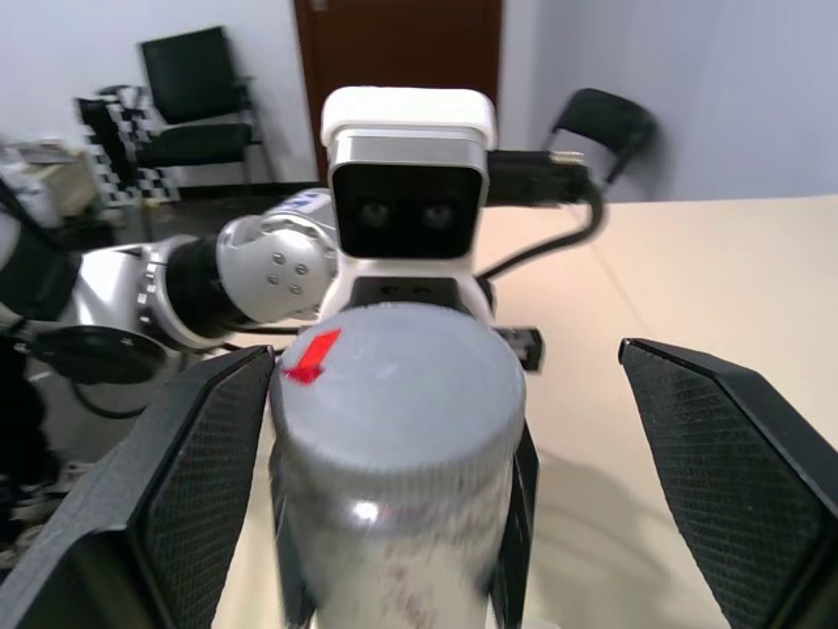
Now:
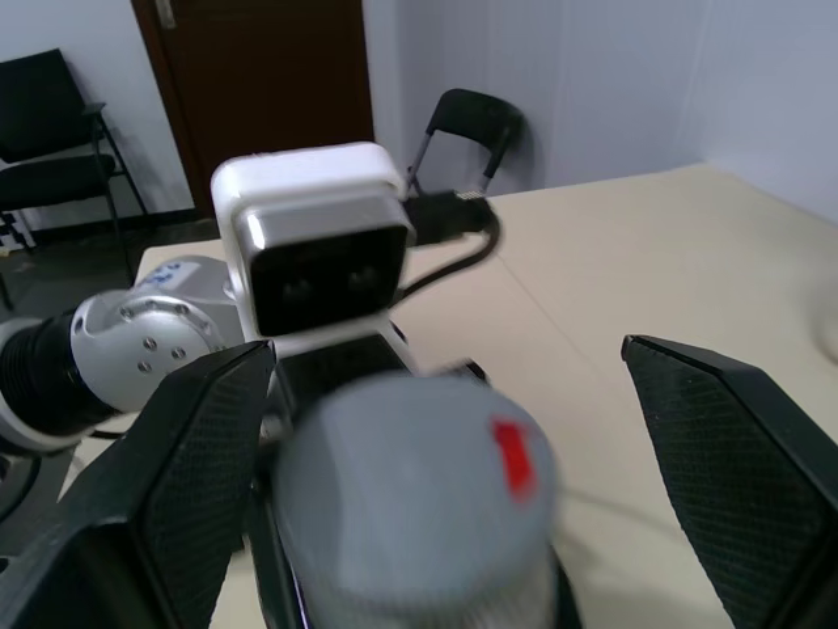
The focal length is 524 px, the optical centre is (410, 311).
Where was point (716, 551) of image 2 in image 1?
on the gripper
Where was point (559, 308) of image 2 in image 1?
[661, 318]
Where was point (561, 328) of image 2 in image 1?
[659, 338]
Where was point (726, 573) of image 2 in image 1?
on the gripper
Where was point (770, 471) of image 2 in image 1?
on the gripper
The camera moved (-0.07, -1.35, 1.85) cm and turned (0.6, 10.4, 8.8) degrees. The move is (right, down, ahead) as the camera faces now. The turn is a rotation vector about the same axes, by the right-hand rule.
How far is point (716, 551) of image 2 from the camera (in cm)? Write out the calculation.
Same point in image 1: it moves with the camera, so can't triangulate
Estimated depth ≈ 7.3 cm
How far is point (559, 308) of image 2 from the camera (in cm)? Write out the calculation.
Same point in image 1: (661, 318)
Lens distortion: small
With the camera's turn undone = (661, 318) rotated by (-0.6, -10.4, -8.8) degrees = (551, 294)
Parallax in y = 294 - 308 = -14 px
Pixels from centre = 294 - 311 = -17 px
Depth = (focal length * move down - pixels from centre * move ahead) / parallax = (524 * (-1.35) - (-17) * 1.85) / (-14) = (-707.4 - (-31.45)) / (-14) = -675.95 / (-14) = 48.3 cm
